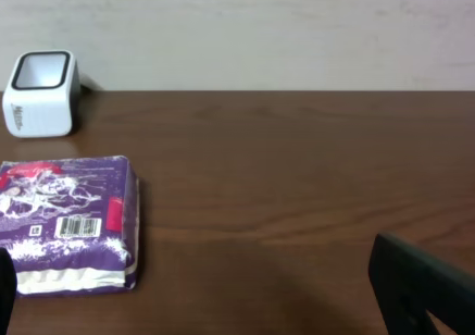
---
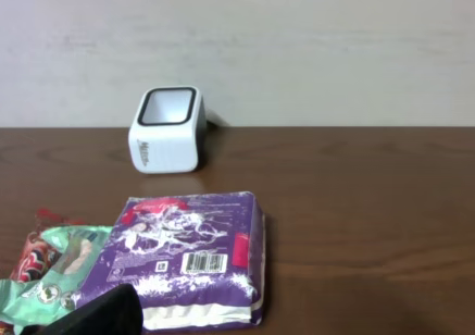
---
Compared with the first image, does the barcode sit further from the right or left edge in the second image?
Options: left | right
left
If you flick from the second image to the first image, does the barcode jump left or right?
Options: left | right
left
